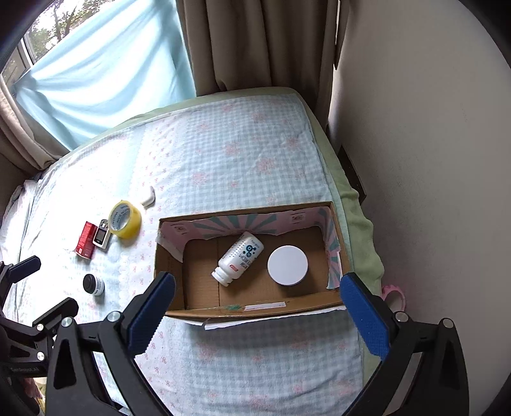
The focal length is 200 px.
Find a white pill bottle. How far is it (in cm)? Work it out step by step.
Position in the image: (245, 250)
Opposite edges: (218, 281), (256, 238)
Apparent span = √((256 − 218)² + (281 − 238)²) = 57 px
Actual span ≈ 10.6 cm
Depth = focal length × actual span ÷ apparent span = 200 × 10.6 ÷ 57 = 37.2 cm
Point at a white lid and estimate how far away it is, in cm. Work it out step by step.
Position in the image: (288, 265)
Opposite edges: (273, 279), (302, 251)
Apparent span = √((302 − 273)² + (279 − 251)²) = 40 px
Actual span ≈ 6.9 cm
Depth = focal length × actual span ÷ apparent span = 200 × 6.9 ÷ 40 = 34.5 cm
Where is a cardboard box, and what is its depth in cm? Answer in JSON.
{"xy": [190, 246], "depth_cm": 41.0}
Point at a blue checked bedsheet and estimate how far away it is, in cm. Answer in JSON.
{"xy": [245, 152], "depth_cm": 50.2}
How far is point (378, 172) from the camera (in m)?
0.52
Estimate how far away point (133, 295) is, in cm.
37.6
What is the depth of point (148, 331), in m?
0.07
